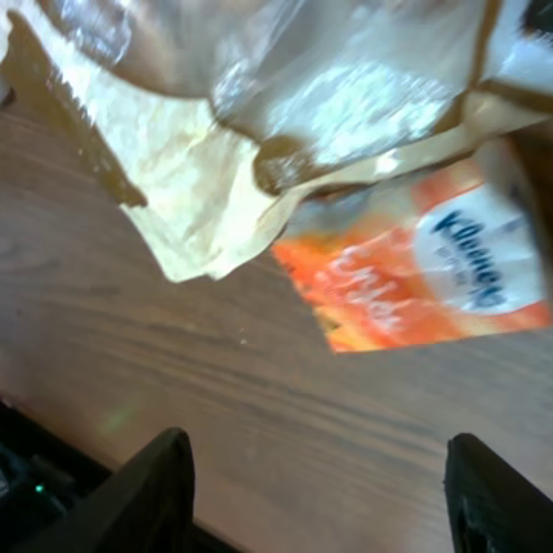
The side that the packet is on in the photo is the right.
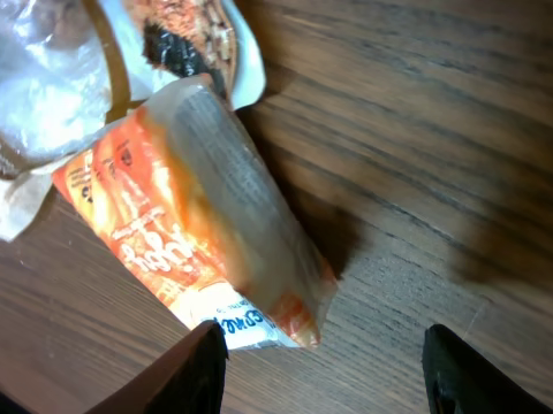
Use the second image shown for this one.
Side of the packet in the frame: left.
